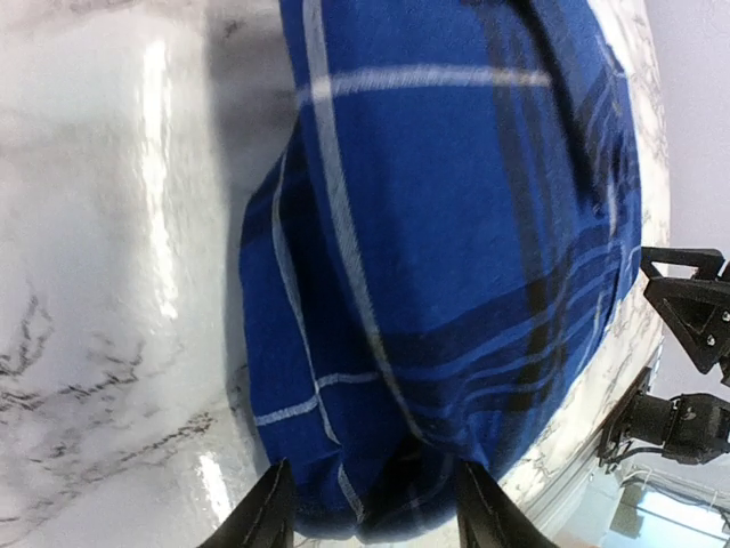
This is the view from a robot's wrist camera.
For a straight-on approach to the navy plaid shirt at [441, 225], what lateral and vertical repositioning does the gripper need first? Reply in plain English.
Centering the claw on the navy plaid shirt means moving it 0.012m to the right and 0.067m up.
